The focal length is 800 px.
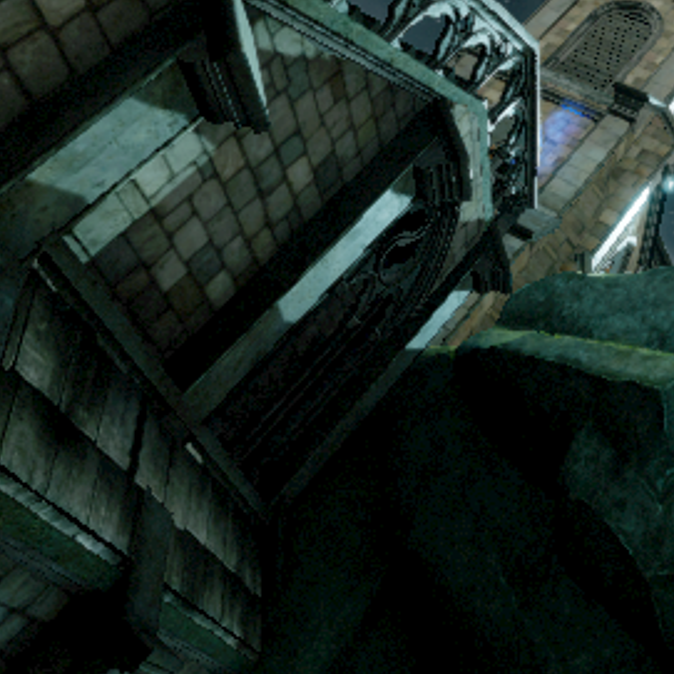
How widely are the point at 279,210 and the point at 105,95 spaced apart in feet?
9.55

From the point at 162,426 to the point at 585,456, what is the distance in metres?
4.18

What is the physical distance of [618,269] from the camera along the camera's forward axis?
19.9 metres

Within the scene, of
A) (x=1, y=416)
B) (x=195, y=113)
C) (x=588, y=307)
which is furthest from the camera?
(x=588, y=307)

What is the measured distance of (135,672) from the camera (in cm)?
677

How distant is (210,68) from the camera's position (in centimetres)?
558

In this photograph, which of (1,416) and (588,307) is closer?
(1,416)

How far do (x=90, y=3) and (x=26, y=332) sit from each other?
88.6 inches

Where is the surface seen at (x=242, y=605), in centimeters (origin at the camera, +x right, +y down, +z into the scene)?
(-102, 301, 993)

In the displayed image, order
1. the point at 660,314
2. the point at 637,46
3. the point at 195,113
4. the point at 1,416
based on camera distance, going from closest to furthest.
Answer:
the point at 1,416 < the point at 195,113 < the point at 660,314 < the point at 637,46

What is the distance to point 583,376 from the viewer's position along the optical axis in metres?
8.36

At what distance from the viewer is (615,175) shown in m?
17.8

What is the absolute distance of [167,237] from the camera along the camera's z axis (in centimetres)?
718

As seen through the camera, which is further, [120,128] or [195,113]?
[195,113]

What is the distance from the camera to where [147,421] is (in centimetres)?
752

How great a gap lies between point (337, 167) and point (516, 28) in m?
3.16

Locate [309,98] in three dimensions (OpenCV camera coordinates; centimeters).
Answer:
(-25, -235, 756)

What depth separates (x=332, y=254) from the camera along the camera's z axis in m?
8.56

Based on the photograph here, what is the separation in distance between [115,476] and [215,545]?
2.51 m

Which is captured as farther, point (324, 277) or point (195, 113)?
point (324, 277)

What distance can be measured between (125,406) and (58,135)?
2574mm

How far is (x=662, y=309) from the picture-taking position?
8.69 metres

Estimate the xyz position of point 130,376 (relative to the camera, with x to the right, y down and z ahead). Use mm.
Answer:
(-1724, 279, 7201)
